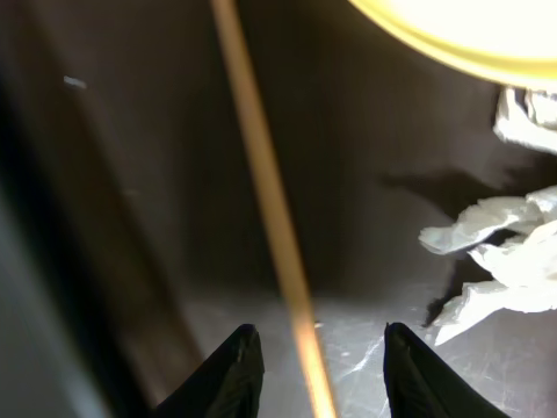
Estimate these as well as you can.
In this picture, how far from the camera is the point at [134, 267], in centimetres? No need to be exact. Answer: 13 cm
Could you estimate how far the point at [243, 130] is from the camera, in centimetres? No need to be exact. Answer: 12 cm
Report the depth value at the point at [337, 200]. I need it in centimetres. No need to be exact. Answer: 12 cm
camera to the point at [223, 81] distance pls
I need it in centimetres. No need to be exact. Answer: 12 cm
Checking: how far is the point at [299, 35] from my camera right now, in centimetres? No need to be exact. Answer: 12 cm
Let me check the distance from the point at [243, 130] to the point at [48, 243]. I need it in centimetres. No need to be exact. Answer: 7 cm
